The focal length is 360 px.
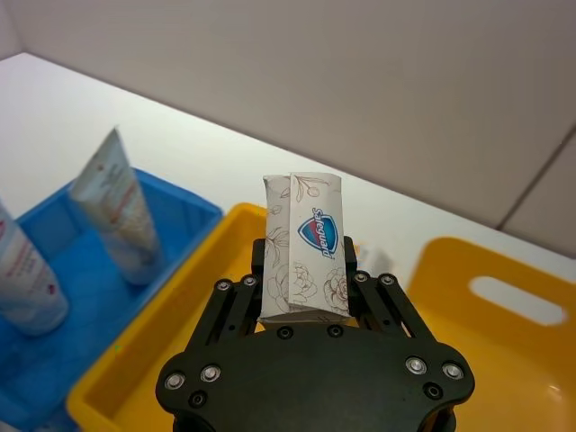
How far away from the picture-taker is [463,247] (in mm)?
299

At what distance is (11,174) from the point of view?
0.482 metres

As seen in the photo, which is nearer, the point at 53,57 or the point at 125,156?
the point at 125,156

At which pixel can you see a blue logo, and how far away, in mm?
(321, 227), 155 mm

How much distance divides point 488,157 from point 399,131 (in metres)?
0.110

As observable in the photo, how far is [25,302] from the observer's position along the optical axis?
0.992ft

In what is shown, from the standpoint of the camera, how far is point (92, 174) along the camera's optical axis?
253mm

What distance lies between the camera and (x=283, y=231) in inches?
6.11

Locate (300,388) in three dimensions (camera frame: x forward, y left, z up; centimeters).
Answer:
(10.2, -0.3, -5.0)

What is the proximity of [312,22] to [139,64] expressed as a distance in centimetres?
34.4

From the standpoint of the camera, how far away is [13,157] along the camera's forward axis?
505 millimetres

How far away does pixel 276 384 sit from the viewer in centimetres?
10.4

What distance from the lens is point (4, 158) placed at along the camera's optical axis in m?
0.501

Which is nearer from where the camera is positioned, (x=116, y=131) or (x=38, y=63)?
(x=116, y=131)

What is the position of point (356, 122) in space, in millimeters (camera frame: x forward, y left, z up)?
(480, -92, 125)

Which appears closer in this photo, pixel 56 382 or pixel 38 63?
pixel 56 382

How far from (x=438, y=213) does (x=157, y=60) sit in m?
0.503

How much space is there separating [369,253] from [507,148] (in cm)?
19.9
